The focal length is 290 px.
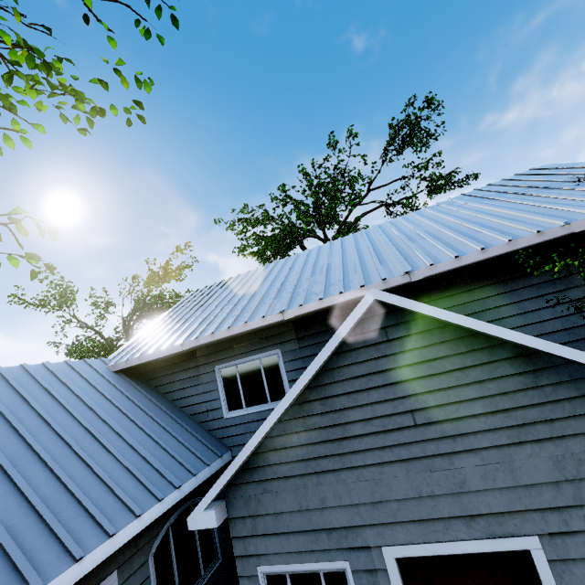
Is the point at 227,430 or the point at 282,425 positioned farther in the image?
the point at 227,430

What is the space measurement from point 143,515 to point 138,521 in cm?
12

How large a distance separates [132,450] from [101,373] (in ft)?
9.63

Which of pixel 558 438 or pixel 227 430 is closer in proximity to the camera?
pixel 558 438

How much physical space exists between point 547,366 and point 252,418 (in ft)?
20.6

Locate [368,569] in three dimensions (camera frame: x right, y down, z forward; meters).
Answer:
(0.97, 3.52, 3.72)

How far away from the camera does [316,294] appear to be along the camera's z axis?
23.9 feet

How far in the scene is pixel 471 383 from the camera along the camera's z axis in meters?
3.68

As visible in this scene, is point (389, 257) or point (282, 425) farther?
point (389, 257)

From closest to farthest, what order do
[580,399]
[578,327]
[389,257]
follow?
[580,399], [578,327], [389,257]

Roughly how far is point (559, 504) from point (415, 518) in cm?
156

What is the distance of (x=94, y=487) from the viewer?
499 centimetres

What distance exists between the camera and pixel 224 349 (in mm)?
8141

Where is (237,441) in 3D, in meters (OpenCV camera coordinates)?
(-1.45, 3.89, 7.66)

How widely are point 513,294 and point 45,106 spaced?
28.8 ft

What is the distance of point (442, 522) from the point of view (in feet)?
11.7

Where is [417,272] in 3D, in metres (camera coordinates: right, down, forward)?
(2.67, -0.42, 6.27)

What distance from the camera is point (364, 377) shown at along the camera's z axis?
4.08 metres

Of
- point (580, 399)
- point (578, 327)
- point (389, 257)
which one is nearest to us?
point (580, 399)

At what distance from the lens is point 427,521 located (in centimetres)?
361

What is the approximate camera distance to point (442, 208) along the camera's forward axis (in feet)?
34.3

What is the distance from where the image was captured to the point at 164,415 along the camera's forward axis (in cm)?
775

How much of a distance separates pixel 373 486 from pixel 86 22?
23.5 ft
